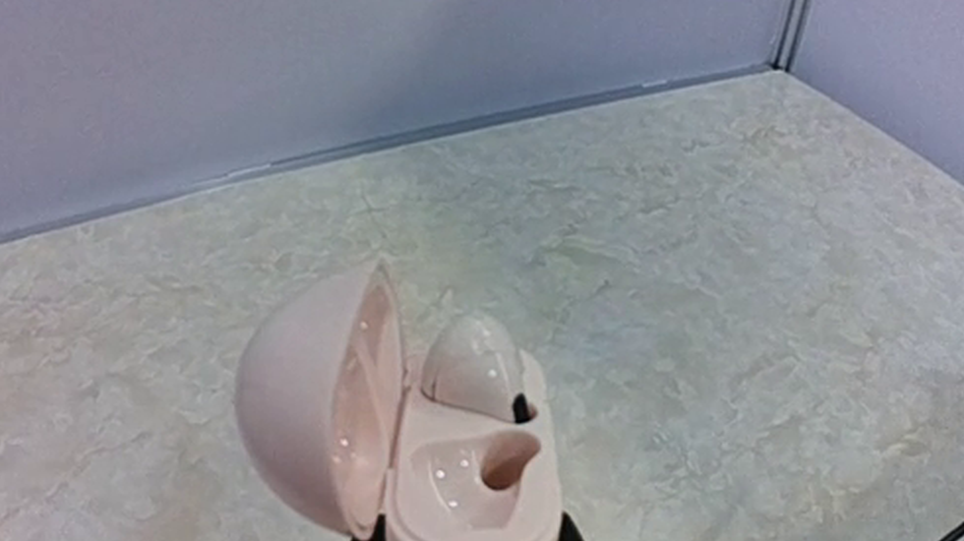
The physical width of the pale earbud comes out to 13 mm.
As the crow flies, the pale pink charging case at (343, 433) to the pale earbud at (471, 372) is 23 mm.
In this image, the depth of the pale earbud is roughly 87 mm.
